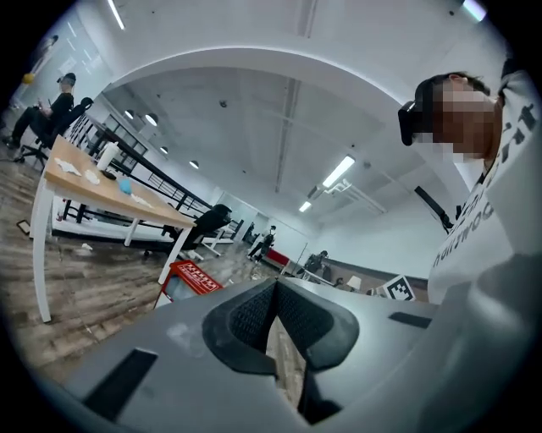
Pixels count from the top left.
Relative to the camera, is point (360, 280) nearer than point (290, 187)?
yes
Which is closer to the camera if you compare point (227, 271) and point (284, 207)?
Closer: point (227, 271)
Could you estimate how far point (325, 272) is from the camera? (in meters)
Roughly 3.80 metres.
how far away is point (227, 271) from point (325, 272)
(in meters)
Just about 3.01 metres.
